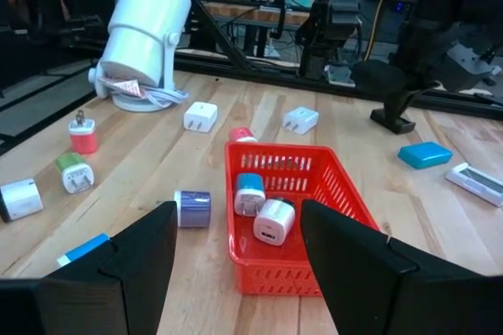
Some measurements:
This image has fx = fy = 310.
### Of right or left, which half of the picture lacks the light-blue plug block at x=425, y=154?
left

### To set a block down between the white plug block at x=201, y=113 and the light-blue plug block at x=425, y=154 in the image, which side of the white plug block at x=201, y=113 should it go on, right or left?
right

